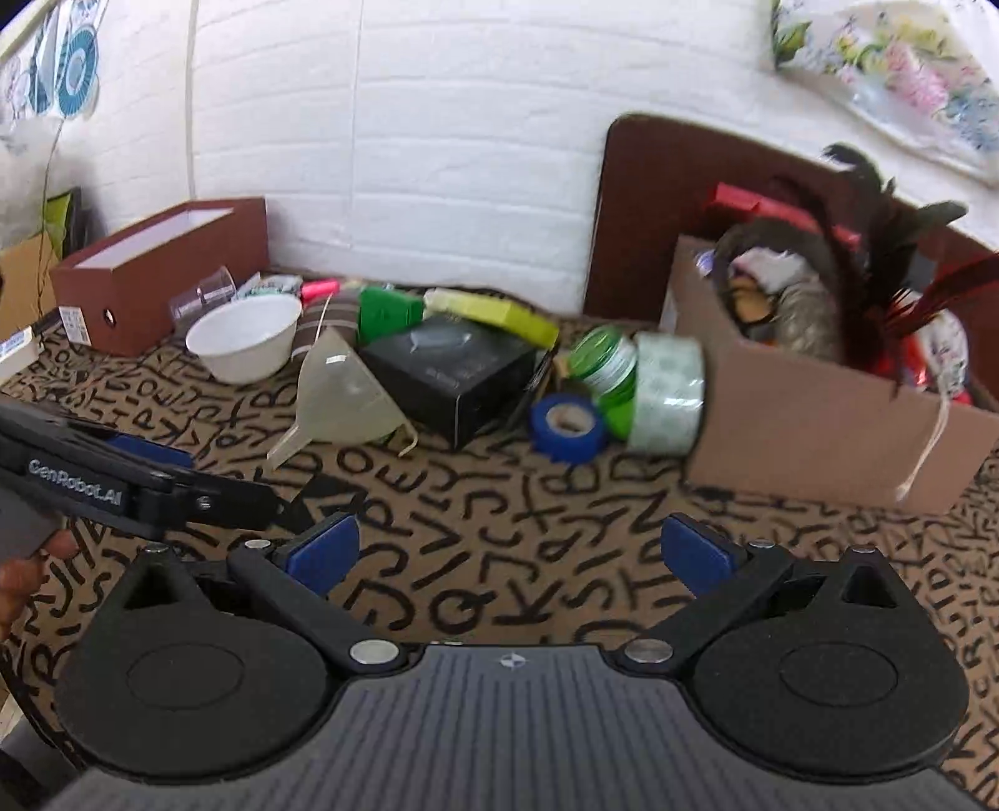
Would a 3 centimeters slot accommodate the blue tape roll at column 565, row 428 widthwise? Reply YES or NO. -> NO.
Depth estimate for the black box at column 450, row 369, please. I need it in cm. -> The black box at column 450, row 369 sits about 33.6 centimeters away.
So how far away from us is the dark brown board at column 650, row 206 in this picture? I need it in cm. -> Somewhere near 47.7 centimeters.
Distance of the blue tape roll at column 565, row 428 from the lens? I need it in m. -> About 0.345 meters.
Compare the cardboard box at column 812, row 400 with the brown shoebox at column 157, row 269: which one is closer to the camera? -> The cardboard box is closer to the camera.
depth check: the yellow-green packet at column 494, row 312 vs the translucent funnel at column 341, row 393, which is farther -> It would be the yellow-green packet.
